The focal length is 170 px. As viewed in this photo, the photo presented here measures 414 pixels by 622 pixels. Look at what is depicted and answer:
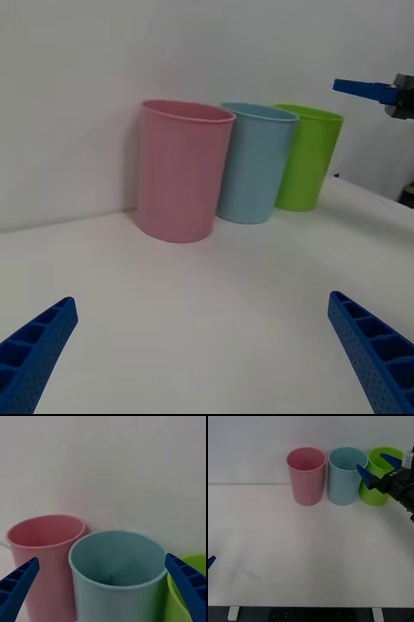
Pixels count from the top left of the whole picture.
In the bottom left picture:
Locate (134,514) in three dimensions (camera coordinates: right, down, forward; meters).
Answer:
(0.066, -0.010, 0.348)

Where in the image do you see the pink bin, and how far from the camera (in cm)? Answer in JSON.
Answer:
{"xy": [47, 579], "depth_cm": 33.1}

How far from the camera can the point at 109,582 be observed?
0.389m

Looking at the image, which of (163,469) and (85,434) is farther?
(85,434)

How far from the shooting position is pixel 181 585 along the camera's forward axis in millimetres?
112

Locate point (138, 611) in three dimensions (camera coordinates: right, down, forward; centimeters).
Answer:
(5.0, 12.9, 23.7)

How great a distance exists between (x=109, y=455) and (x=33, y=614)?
38.8cm

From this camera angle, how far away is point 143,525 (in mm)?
347

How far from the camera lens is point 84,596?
25.3 cm

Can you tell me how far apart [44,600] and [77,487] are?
0.849ft

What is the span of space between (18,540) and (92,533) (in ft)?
0.560

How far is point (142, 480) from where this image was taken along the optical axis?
0.318m

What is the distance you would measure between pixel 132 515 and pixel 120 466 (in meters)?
0.102

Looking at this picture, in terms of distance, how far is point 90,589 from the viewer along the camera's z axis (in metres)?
0.233

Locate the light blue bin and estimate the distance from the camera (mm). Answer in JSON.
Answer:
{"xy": [116, 614], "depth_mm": 237}

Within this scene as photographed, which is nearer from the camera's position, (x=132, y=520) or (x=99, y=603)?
(x=99, y=603)

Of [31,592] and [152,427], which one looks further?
[31,592]

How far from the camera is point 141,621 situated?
249 mm

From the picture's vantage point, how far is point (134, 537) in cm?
34.8
